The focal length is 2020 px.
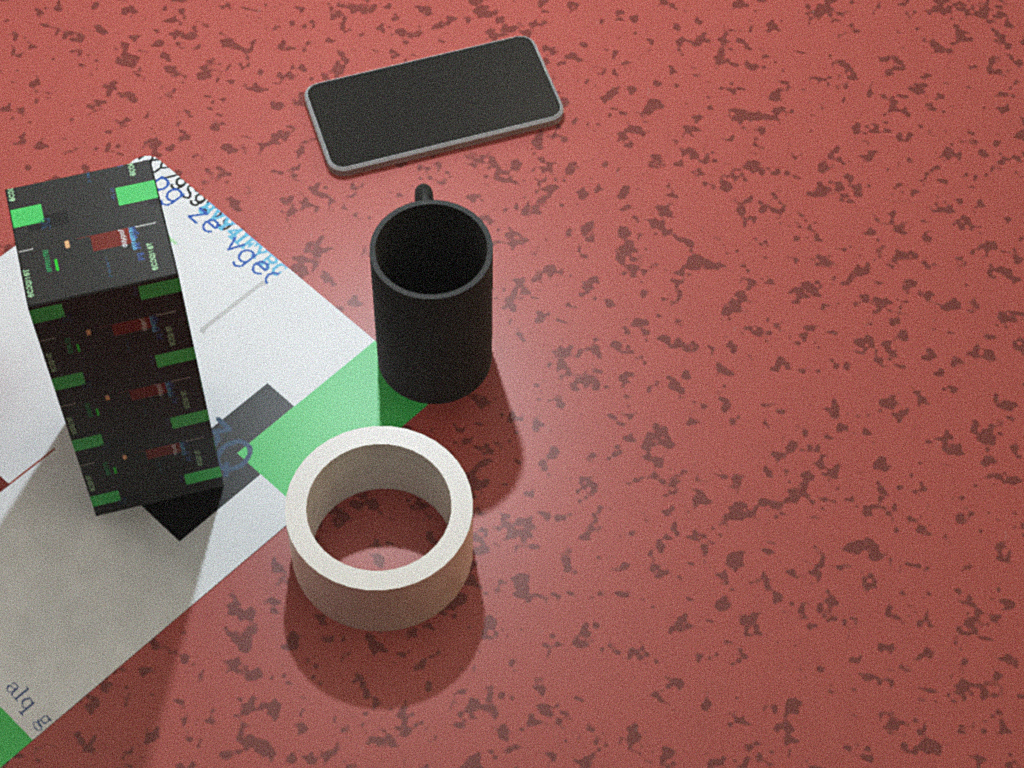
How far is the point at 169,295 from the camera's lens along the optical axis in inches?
37.63

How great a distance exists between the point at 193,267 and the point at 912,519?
44.1 cm

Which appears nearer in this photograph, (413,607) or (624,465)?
(413,607)

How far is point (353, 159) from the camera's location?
1229 mm

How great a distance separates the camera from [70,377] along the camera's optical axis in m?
0.988

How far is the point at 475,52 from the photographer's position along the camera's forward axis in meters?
1.277

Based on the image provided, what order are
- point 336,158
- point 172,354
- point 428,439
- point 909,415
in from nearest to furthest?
1. point 172,354
2. point 428,439
3. point 909,415
4. point 336,158

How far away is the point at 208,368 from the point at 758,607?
13.38 inches

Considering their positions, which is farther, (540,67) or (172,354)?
(540,67)

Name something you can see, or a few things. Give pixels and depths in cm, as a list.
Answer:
- mug (432, 328): 107.9 cm

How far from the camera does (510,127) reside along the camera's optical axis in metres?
1.244

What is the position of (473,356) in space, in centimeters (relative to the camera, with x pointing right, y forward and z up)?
(-2.1, 111.8, 1.5)

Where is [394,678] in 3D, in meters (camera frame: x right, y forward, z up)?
(-0.061, 1.052, -0.154)

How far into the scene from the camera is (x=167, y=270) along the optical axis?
94.5 centimetres

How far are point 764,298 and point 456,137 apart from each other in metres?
0.215

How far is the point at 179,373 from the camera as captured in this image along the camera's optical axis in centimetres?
101.1

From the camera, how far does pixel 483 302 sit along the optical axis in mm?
1086

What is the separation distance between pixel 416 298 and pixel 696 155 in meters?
0.267
